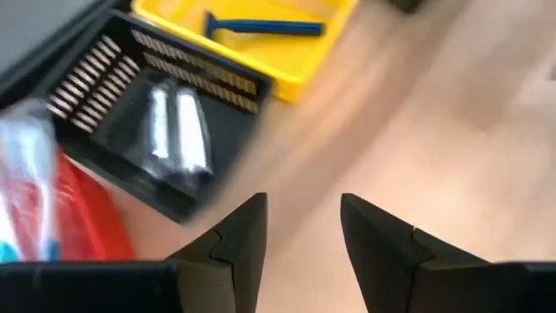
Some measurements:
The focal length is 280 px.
For pixel <330, 137> and pixel <61, 215>, whose distance to the camera is larger?
Pixel <330, 137> lies farther out.
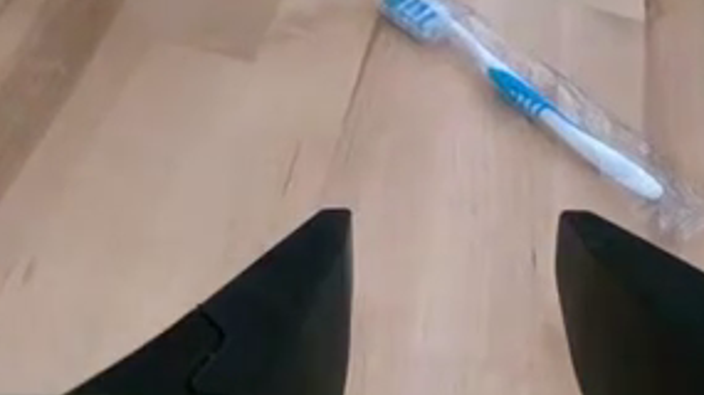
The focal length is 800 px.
For pixel <55, 332> and pixel <680, 38>, whose distance to the camera is larger?
Pixel <680, 38> lies farther out.
